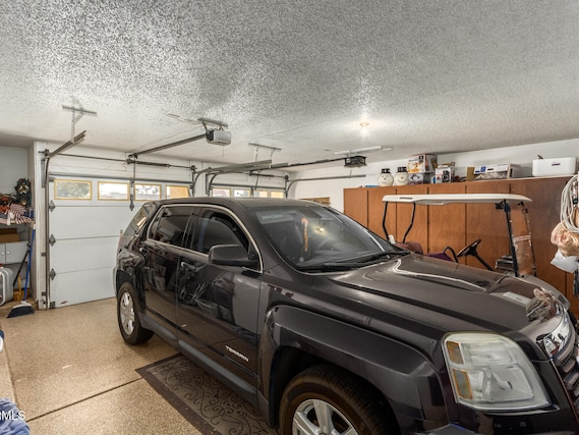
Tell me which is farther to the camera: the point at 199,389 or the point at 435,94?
the point at 435,94

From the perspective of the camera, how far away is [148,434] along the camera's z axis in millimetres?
1996

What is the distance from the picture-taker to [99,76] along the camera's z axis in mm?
2509

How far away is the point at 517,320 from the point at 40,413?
319 cm

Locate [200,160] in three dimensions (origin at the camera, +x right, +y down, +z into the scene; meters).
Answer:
(-2.14, -1.37, 7.02)

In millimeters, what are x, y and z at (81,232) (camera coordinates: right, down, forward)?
(-3838, 281, 5311)

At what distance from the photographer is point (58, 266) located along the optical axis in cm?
499

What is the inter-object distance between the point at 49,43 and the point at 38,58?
0.33 metres

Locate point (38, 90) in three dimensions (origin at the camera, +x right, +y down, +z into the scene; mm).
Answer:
(-2432, -1229, 2765)

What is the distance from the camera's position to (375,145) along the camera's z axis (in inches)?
213

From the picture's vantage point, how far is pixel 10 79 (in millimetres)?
2527

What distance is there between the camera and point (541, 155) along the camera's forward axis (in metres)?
5.27

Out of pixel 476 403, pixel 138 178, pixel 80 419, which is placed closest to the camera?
pixel 476 403

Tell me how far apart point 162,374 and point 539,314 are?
290 cm

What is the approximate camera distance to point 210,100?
3103mm

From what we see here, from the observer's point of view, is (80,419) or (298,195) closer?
(80,419)

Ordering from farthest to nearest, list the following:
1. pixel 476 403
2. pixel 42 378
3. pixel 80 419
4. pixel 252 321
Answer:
1. pixel 42 378
2. pixel 80 419
3. pixel 252 321
4. pixel 476 403

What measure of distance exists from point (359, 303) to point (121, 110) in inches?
136

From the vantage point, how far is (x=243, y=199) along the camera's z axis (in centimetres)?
244

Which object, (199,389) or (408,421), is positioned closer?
(408,421)

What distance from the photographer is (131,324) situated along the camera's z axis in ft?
10.6

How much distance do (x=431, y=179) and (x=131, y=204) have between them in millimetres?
6175

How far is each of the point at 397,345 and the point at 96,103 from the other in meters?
3.66
